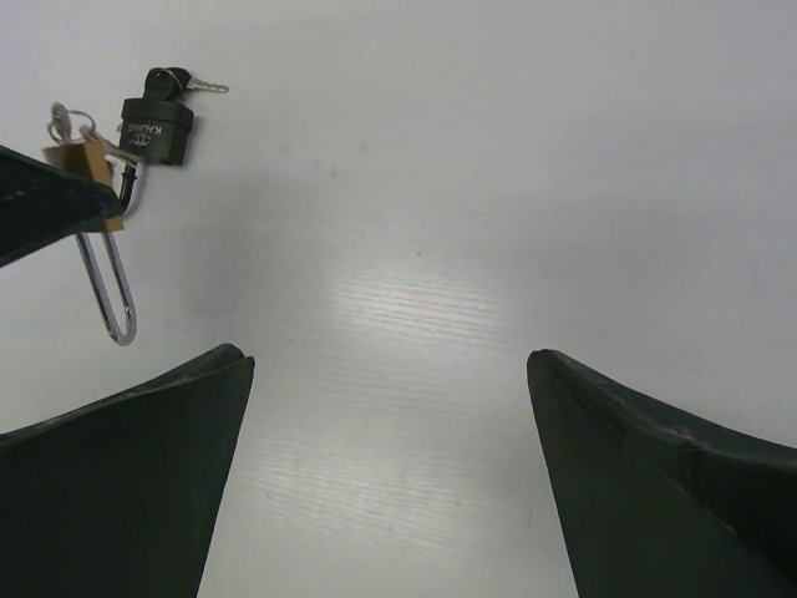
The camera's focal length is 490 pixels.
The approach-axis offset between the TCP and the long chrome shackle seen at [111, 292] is 7.2 inches.
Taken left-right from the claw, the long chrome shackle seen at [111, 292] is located 9.4 inches left.
